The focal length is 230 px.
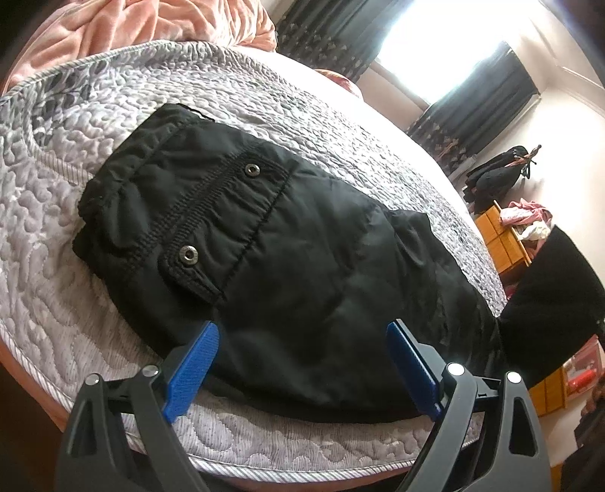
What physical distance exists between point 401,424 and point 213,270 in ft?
0.716

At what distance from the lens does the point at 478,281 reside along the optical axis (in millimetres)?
481

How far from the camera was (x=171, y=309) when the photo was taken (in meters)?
0.105

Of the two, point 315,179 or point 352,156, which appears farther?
point 352,156

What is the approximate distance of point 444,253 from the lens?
290mm

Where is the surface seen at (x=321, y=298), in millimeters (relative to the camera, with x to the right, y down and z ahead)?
(13, 27, 154)

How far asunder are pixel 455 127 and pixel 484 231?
1701 millimetres

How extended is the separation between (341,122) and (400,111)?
292.5 cm

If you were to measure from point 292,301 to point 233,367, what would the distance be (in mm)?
54

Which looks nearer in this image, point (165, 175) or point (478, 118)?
point (165, 175)

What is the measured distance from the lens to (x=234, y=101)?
0.287 metres

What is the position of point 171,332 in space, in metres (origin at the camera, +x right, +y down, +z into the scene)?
(-0.068, 0.039, 0.102)

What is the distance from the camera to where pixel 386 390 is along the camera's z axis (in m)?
0.150

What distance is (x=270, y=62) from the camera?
2.158 feet

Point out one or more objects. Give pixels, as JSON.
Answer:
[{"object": "grey quilted bedspread", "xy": [49, 212]}]

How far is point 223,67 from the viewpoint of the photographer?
362 millimetres

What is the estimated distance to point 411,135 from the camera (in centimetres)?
270.0

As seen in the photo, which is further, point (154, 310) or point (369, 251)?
point (369, 251)
